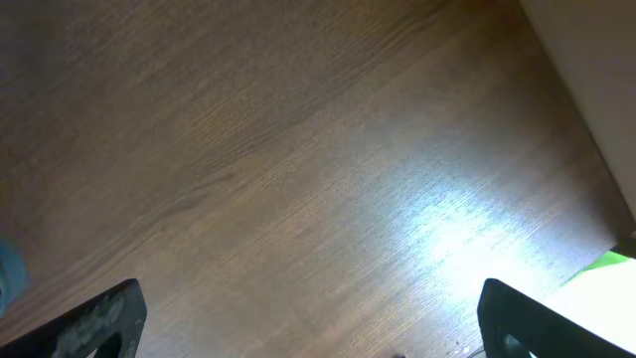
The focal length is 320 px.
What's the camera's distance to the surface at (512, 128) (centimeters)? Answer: approx. 39.1 centimeters
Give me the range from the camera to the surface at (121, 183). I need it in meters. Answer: approx. 0.345 meters
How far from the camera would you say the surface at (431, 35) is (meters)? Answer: approx. 0.362 meters
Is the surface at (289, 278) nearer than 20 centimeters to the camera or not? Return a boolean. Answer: false
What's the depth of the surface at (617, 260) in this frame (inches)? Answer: approx. 17.3 inches
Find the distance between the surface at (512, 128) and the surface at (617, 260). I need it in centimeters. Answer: approx. 25.0 centimeters
